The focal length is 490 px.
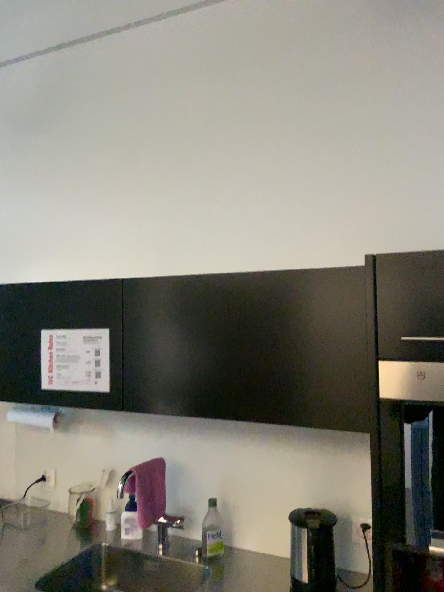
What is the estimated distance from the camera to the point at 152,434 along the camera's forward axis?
78.6 inches

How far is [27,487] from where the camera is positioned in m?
2.24

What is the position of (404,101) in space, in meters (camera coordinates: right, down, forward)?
(0.61, -0.62, 1.63)

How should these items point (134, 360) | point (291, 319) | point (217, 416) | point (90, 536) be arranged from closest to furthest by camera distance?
1. point (291, 319)
2. point (217, 416)
3. point (134, 360)
4. point (90, 536)

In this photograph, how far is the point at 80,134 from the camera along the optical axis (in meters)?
2.19

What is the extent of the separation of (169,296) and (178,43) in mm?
1108

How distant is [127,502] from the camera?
200cm

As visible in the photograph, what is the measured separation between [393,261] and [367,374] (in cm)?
25

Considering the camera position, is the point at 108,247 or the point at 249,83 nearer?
the point at 249,83

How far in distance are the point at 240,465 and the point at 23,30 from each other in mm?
2214

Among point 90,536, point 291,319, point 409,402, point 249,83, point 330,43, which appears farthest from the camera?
point 90,536

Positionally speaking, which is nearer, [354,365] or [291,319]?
[354,365]

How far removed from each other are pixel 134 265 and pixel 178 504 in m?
0.96

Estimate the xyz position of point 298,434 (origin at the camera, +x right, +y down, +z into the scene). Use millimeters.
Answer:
(267, 502, 1706)

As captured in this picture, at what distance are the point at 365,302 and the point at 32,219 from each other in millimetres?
1746

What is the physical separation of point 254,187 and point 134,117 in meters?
0.64

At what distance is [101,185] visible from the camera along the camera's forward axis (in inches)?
84.0

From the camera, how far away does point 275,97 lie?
1817mm

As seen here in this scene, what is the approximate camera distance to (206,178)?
1927 millimetres

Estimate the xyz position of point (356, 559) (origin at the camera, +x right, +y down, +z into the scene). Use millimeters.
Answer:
(445, 891, 1626)

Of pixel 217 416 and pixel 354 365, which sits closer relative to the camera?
pixel 354 365

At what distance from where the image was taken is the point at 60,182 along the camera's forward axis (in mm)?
2236

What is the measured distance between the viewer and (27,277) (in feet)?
7.48
